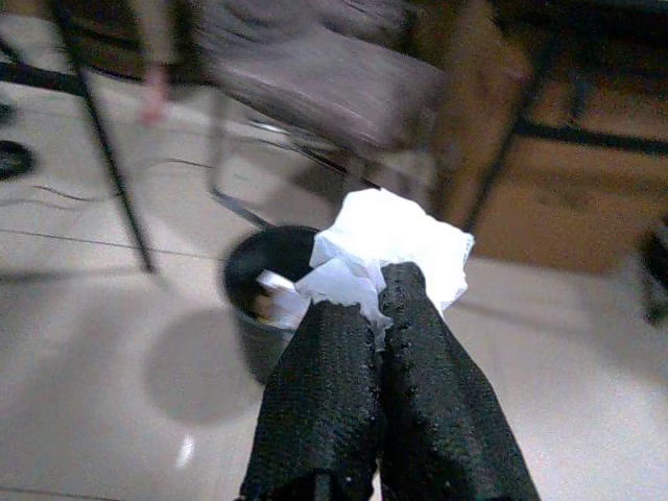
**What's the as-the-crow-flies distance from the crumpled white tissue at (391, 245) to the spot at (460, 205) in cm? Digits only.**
93.2

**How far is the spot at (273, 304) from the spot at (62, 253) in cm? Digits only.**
56.7

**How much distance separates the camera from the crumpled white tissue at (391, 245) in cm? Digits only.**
9.5

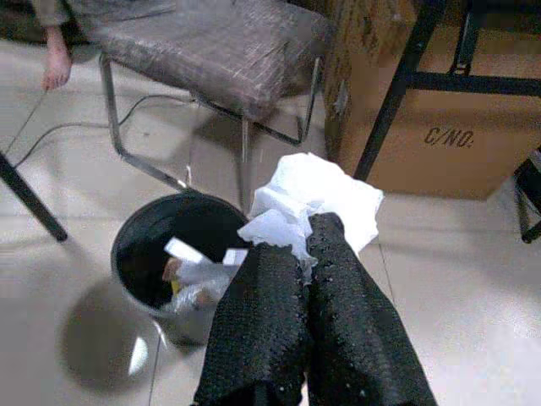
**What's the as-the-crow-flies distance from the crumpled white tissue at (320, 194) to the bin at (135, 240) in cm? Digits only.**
58.4

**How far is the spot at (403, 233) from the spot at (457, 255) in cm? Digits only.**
14.0

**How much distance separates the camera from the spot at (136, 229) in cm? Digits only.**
60.5

